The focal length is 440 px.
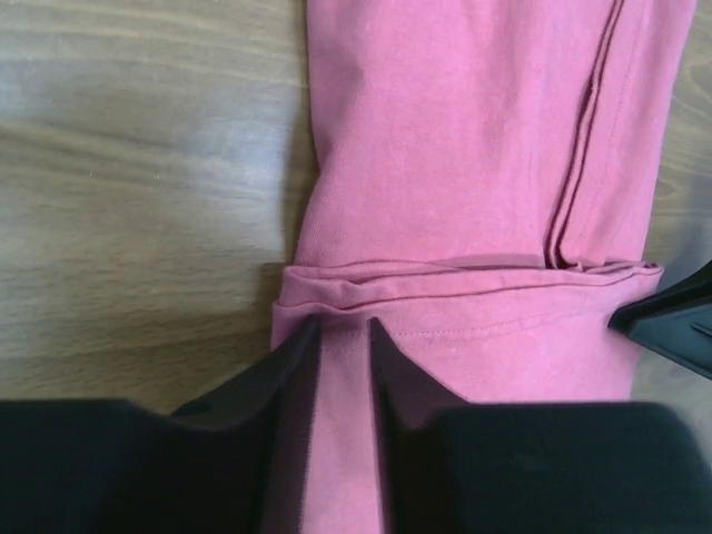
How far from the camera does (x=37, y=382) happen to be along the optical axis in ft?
0.378

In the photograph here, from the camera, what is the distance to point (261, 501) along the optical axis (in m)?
0.073

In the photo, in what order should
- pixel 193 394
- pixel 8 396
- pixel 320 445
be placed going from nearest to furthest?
pixel 8 396, pixel 193 394, pixel 320 445

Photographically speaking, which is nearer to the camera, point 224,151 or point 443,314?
point 224,151

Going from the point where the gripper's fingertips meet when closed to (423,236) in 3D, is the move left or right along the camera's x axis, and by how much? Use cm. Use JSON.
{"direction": "right", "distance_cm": 3.2}

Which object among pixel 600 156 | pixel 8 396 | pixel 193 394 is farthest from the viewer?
pixel 600 156

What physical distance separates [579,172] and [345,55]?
14.6 centimetres

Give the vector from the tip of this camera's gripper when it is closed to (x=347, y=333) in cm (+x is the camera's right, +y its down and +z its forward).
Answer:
(0.2, 0.3, 0.8)

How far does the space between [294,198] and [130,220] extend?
0.050m

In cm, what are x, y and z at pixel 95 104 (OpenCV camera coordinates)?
(-6.7, -4.3, 11.0)

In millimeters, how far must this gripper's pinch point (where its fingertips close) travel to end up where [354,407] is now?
38

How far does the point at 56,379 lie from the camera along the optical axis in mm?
118

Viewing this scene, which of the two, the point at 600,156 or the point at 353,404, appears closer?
the point at 353,404

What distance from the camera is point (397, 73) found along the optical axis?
0.149 metres

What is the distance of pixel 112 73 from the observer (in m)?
0.110

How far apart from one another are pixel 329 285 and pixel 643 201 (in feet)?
0.699

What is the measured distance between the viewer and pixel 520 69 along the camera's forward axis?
0.583 feet

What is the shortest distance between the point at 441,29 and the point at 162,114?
0.102 m

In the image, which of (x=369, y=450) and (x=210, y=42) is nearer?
(x=210, y=42)

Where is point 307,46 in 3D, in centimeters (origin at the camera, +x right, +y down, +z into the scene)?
(-1.6, -7.1, 13.6)

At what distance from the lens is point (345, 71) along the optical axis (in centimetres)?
13.9

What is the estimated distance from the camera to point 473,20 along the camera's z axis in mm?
165

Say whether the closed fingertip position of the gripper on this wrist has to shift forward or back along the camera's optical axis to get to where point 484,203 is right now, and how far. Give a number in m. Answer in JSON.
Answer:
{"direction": "forward", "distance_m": 0.034}

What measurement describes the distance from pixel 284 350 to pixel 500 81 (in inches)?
5.50

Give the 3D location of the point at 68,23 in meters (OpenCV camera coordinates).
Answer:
(-0.070, -0.060, 0.104)

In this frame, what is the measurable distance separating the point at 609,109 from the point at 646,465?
0.243 m

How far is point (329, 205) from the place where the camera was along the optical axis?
0.145 m
